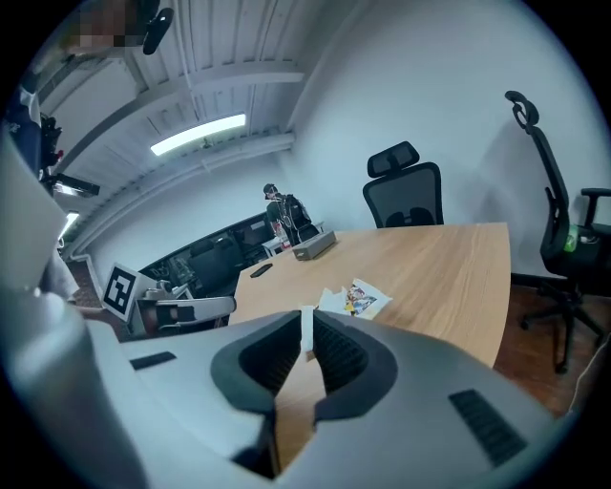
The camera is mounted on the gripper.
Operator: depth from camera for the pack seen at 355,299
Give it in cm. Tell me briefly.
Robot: 24 cm from the camera.
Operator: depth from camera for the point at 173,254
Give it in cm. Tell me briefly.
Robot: 231 cm from the camera.
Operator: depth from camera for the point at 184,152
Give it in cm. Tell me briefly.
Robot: 197 cm from the camera.
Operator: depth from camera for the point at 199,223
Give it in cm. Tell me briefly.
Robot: 245 cm from the camera.
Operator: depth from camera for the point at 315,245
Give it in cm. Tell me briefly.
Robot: 72 cm from the camera.
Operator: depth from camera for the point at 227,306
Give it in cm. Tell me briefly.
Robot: 18 cm from the camera.
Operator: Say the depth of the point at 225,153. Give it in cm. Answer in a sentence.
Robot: I'd say 200 cm.
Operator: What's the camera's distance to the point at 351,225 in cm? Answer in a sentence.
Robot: It's about 202 cm away.
